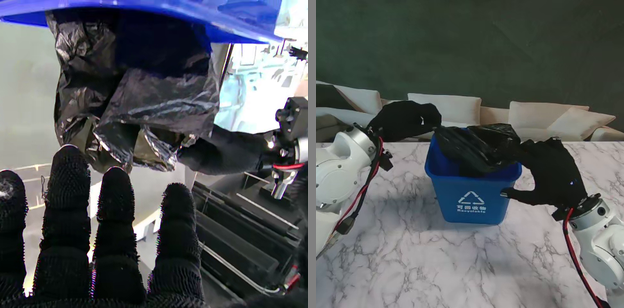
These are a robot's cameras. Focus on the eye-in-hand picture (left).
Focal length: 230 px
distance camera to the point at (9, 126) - 20.8 in
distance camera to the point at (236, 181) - 189.9 in
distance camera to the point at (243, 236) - 132.6 in
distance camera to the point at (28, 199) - 23.7 in
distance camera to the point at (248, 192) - 172.7 in
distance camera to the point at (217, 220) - 143.2 in
